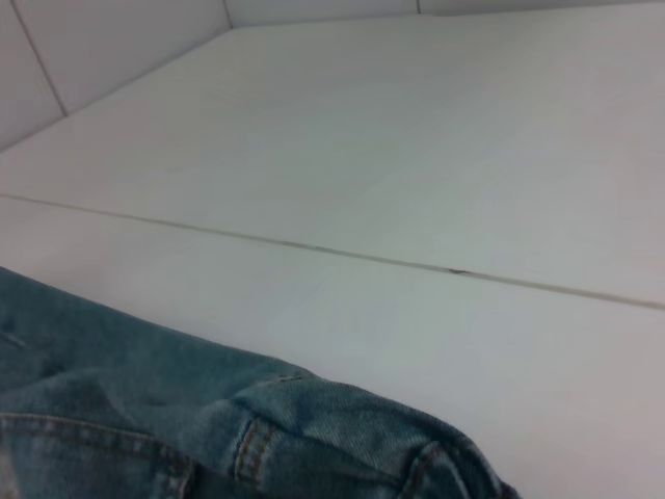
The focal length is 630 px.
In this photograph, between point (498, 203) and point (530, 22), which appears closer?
point (498, 203)

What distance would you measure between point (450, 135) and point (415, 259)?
0.210 meters

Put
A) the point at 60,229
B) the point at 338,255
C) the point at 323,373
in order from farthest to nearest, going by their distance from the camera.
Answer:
the point at 60,229 > the point at 338,255 > the point at 323,373

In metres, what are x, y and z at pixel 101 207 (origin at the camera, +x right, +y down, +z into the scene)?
(-0.242, -0.044, 0.644)

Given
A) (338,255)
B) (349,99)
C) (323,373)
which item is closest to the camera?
(323,373)

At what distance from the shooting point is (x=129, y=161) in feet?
2.443

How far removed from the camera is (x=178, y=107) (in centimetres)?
89.2

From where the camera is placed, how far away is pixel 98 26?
93.1cm

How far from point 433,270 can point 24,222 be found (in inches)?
17.95

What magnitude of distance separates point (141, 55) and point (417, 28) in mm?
434

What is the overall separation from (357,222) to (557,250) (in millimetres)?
156

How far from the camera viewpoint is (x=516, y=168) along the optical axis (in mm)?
517

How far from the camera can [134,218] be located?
60.1cm

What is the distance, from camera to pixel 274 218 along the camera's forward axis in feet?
1.759

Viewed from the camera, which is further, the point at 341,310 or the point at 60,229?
the point at 60,229

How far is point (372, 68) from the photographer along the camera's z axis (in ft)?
2.785

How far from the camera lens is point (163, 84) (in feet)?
3.317

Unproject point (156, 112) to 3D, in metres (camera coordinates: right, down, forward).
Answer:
(-0.257, -0.194, 0.891)

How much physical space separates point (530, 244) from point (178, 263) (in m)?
0.272

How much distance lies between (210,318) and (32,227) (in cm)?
31.2

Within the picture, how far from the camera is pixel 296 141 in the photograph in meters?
0.681

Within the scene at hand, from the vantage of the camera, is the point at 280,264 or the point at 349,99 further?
the point at 349,99

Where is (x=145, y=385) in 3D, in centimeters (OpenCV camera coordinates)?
(-10.2, 7.1, 33.3)
